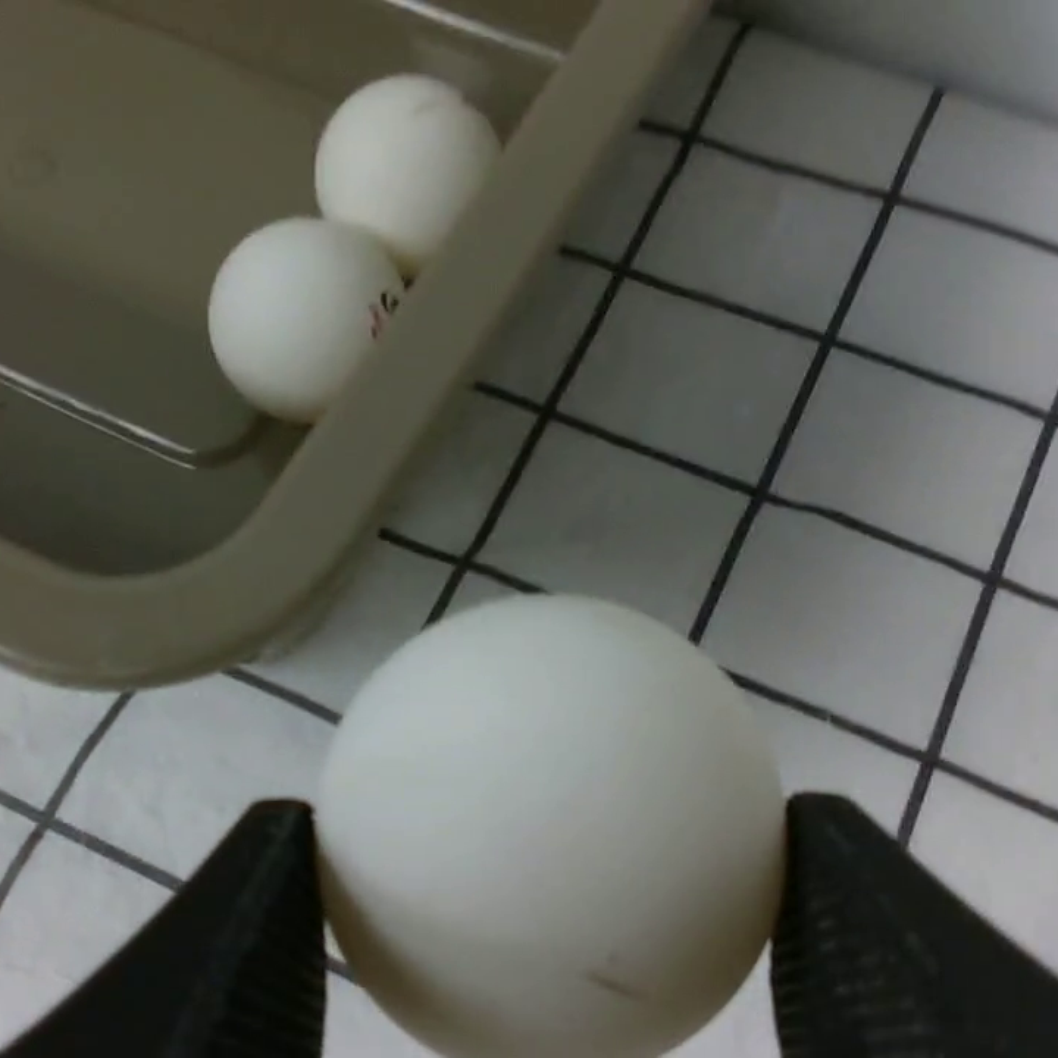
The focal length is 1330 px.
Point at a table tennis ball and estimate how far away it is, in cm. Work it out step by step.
Pixel: (550, 783)
Edge pixels: (318, 827), (782, 827)
Size in the image = 782 - 318 = 464 px
Actual size ≈ 3.7 cm
Distance from the camera = focal length * actual size / size in the image = 1330 * 3.7 / 464 = 10.6 cm
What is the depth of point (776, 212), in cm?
30.0
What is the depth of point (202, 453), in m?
0.28
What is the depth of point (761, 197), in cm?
30.2
